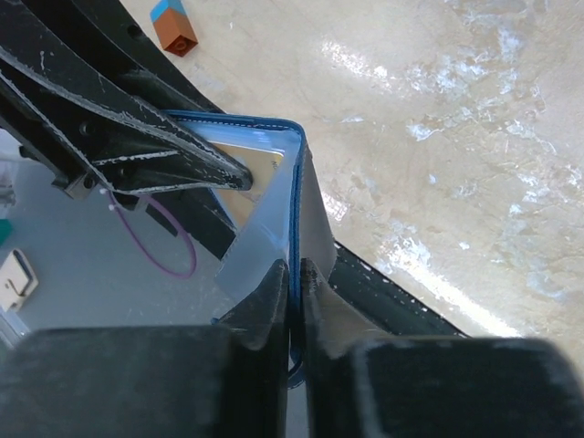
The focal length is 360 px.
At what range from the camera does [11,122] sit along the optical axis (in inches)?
6.30

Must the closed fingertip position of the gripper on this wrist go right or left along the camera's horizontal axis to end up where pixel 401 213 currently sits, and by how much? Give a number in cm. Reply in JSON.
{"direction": "right", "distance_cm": 10.4}

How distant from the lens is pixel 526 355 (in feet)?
0.106

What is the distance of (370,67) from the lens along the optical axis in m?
0.358

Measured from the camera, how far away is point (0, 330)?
0.726m

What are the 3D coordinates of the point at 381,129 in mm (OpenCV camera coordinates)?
(83, -96, 361)

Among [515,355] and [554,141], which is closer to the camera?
[515,355]

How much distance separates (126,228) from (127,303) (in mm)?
117

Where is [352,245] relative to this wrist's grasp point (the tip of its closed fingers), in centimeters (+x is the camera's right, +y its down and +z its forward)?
(5.9, 0.4, 23.9)

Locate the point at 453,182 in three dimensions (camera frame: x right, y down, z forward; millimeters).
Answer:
(146, -39, 338)

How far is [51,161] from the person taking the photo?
0.176 metres

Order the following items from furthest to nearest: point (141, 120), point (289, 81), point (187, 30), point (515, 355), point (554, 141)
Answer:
point (187, 30)
point (289, 81)
point (554, 141)
point (141, 120)
point (515, 355)

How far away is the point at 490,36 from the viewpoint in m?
0.311

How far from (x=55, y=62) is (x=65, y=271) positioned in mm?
578

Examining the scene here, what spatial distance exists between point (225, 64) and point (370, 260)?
0.948ft

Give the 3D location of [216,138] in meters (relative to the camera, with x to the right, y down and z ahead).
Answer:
(-0.038, -0.040, 0.164)

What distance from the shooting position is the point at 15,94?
0.492ft

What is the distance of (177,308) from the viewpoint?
0.503 metres

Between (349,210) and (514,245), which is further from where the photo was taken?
(349,210)

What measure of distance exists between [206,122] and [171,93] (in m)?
0.022

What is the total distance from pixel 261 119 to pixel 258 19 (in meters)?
0.317

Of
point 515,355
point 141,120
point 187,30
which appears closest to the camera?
point 515,355

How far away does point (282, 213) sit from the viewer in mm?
153

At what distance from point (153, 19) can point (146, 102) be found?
35.6cm

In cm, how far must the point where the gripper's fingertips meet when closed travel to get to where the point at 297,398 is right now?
6.1

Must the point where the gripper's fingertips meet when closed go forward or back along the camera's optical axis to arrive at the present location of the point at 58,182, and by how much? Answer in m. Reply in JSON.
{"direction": "forward", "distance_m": 0.036}

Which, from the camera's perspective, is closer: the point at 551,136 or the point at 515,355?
the point at 515,355
